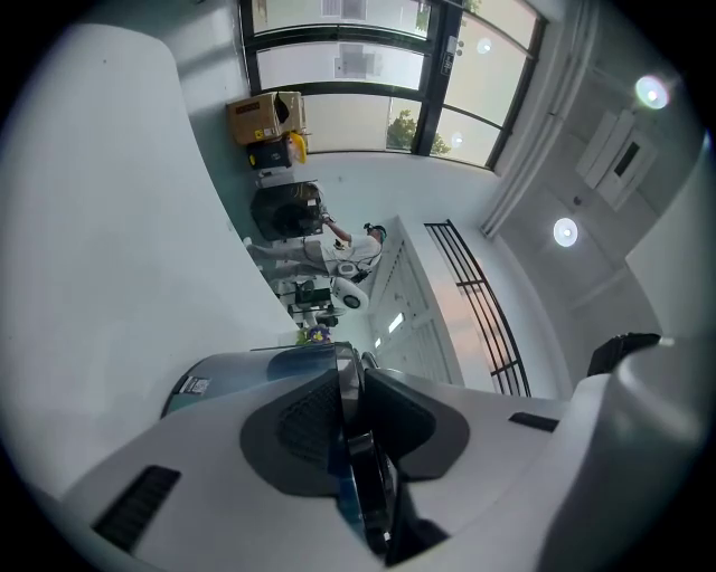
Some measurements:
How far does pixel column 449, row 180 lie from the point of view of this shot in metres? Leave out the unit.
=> 2.72
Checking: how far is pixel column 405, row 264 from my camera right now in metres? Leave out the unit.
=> 3.91
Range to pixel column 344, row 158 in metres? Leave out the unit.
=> 2.27
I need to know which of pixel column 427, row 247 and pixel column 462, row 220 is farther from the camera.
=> pixel column 462, row 220
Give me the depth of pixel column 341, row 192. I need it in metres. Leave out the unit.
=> 2.75
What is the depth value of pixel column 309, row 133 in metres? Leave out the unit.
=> 1.91
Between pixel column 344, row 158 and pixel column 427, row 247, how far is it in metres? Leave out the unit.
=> 2.09
